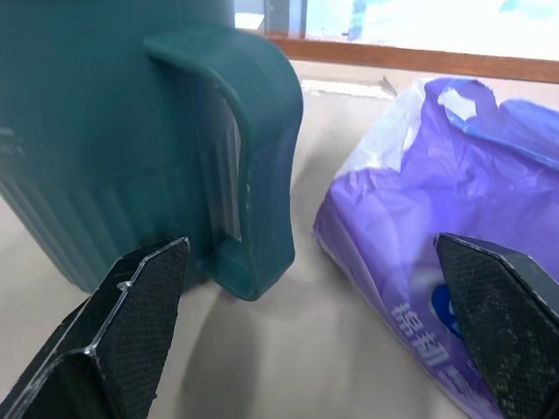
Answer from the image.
How far is the surface at (252, 249) from me, looking through this camera?
1) 9 centimetres 2) 17 centimetres
Answer:
1
which of the surface at (138, 296) and the surface at (373, 350) does the camera see from farther away
1) the surface at (138, 296) 2) the surface at (373, 350)
Answer:
2
Along the viewing direction, how far away is the surface at (552, 241)?
1) 5 centimetres 2) 10 centimetres
Answer:
2
How far away does the surface at (237, 396) sit from the point where this was shot?
1) 5 centimetres 2) 10 centimetres
Answer:
2
Depth of the surface at (327, 362) from the viewer?
1) 19 centimetres 2) 11 centimetres 3) 34 centimetres
Answer:
2
Compute the depth of the surface at (155, 258) in camera coordinates.
1) 24 centimetres 2) 8 centimetres 3) 14 centimetres
Answer:
2
